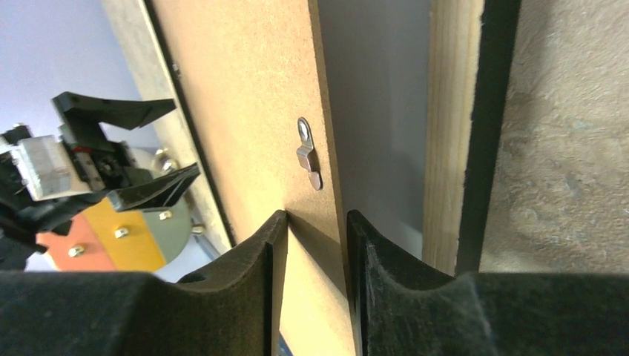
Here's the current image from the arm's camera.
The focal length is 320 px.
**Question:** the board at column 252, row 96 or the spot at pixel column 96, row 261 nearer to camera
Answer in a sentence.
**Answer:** Between the board at column 252, row 96 and the spot at pixel column 96, row 261, the lens is nearest to the board at column 252, row 96.

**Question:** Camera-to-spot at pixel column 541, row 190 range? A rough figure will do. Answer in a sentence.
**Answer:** The distance between the lens and the spot at pixel column 541, row 190 is 10 cm.

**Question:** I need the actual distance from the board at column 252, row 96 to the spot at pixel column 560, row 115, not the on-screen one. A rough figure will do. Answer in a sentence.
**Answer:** From the board at column 252, row 96 to the spot at pixel column 560, row 115 it is 11 cm.

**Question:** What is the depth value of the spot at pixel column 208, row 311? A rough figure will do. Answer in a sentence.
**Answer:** The spot at pixel column 208, row 311 has a depth from the camera of 5 cm.

